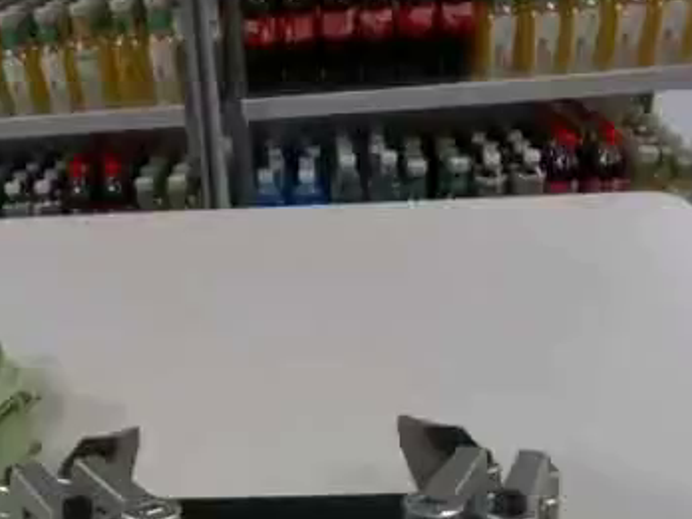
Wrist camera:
What is the depth separation between the spot at (541, 436) and the spot at (488, 339), the farther of the two, in centimetres?
7.9 centimetres

What is the depth separation between the spot at (255, 418) and the spot at (329, 183), the farther of the two, in centimetres?
102.7 centimetres

What is the depth separation between the spot at (426, 225) and the spot at (323, 148), the farther of the two, in centimetres?
88.8 centimetres

What depth does the camera see the spot at (539, 44) at, in centimetres?
125.8 centimetres

how far is it the spot at (541, 436) to the spot at (539, 44)
Use centimetres.
106.2 centimetres

How far do you reckon the spot at (323, 148) is from the spot at (426, 225), in centimetres?
92.1 centimetres

